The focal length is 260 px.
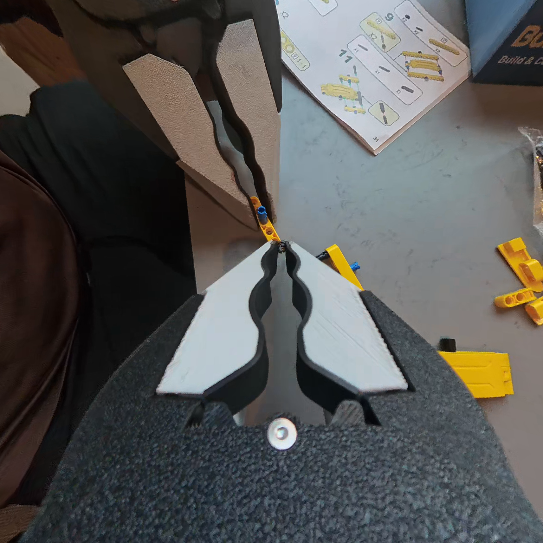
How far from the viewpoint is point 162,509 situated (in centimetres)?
4.3

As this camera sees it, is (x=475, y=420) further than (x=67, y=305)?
No

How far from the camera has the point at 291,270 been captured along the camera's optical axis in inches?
5.12

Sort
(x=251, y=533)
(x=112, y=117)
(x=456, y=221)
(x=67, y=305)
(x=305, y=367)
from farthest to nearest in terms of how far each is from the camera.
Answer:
(x=112, y=117)
(x=67, y=305)
(x=456, y=221)
(x=305, y=367)
(x=251, y=533)

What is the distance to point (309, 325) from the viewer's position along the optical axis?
8.2 centimetres

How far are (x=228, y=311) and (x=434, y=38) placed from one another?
0.278m

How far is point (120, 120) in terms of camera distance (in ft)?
1.036

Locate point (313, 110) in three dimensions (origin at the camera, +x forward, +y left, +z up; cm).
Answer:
(19.6, -3.3, 12.5)

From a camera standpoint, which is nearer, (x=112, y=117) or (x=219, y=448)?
(x=219, y=448)

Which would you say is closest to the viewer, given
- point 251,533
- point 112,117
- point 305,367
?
point 251,533

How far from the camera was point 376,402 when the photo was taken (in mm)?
60

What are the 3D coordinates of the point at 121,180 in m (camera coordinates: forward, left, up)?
(0.306, 0.173, 0.105)

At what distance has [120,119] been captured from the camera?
31.6cm

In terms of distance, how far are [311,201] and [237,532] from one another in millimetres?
173

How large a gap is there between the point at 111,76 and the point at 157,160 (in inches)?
8.94

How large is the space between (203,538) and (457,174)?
23.5cm

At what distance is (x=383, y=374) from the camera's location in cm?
6.6

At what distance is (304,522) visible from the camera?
4.1cm

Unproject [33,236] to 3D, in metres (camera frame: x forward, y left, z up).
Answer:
(0.239, 0.210, 0.031)

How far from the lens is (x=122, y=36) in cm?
10.7

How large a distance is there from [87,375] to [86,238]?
0.451ft

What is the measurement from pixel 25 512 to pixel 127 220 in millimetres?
1013

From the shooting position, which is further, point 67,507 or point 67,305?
point 67,305
